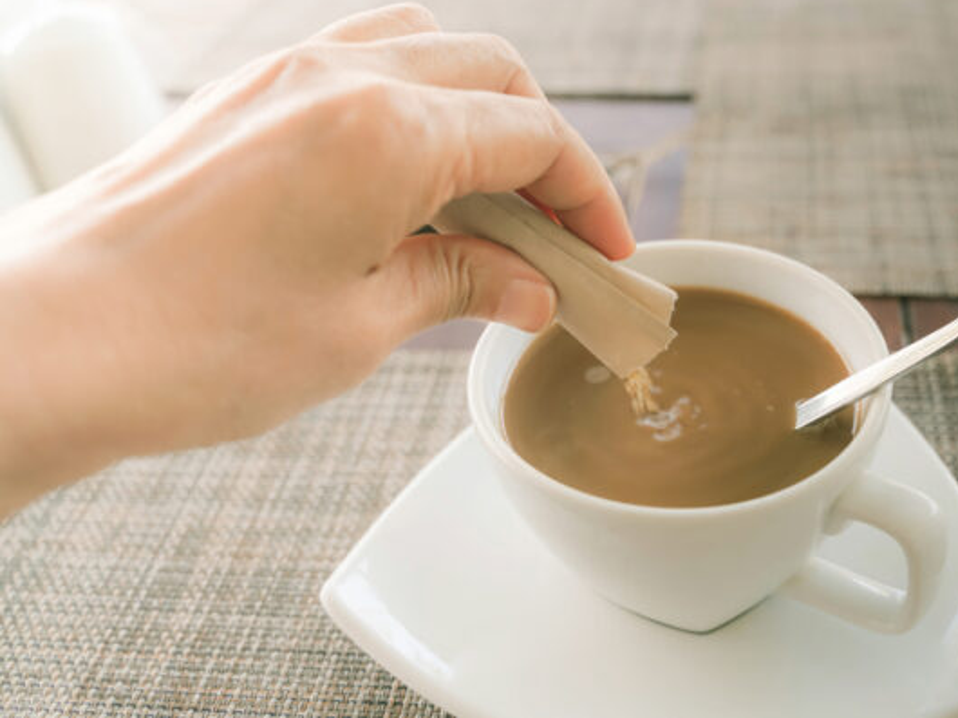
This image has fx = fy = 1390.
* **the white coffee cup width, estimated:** 0.08 m
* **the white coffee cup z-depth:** 0.29 m
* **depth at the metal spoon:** 0.31 m
